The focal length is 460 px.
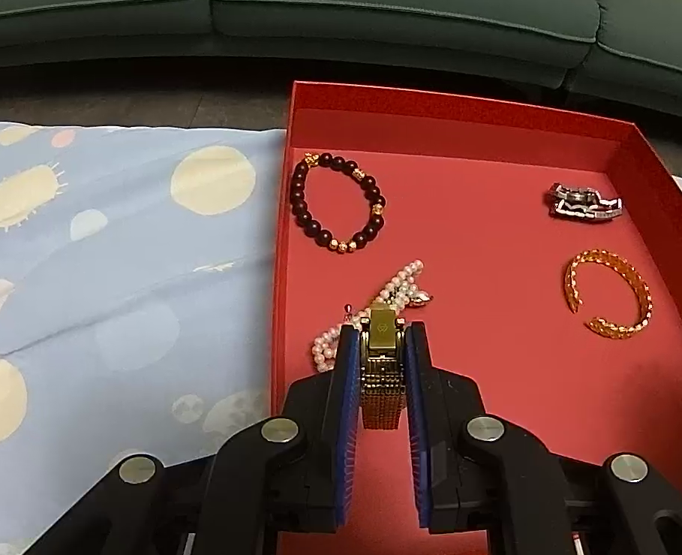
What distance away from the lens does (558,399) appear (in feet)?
0.653

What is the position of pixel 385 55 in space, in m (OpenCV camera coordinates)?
(0.073, -0.387, 0.746)

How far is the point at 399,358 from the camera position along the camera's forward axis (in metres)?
0.120

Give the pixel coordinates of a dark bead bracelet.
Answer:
[339, 206]

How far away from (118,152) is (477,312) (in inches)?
9.32

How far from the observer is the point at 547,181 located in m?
0.289

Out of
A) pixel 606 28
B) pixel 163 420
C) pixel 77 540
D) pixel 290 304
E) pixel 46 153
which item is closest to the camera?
pixel 77 540

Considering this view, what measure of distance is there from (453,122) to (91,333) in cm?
23.6

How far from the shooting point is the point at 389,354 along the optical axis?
0.120m

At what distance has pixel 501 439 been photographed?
7.4cm

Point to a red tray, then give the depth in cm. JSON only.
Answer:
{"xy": [669, 187], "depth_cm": 23.6}

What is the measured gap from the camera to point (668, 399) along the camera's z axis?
0.651ft

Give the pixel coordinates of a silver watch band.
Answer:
(584,202)

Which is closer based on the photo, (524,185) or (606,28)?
(524,185)

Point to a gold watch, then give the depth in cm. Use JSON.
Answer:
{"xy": [382, 382], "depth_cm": 12.0}

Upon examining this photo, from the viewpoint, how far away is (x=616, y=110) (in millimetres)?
1060

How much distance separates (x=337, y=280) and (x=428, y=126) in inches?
4.60

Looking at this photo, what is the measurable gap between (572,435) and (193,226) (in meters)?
0.217

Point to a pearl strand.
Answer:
(399, 296)

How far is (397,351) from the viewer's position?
0.121m

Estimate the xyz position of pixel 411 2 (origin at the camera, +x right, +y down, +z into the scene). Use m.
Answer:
(0.106, -0.435, 0.643)

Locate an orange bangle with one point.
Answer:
[609,296]

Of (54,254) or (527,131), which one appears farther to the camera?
(527,131)
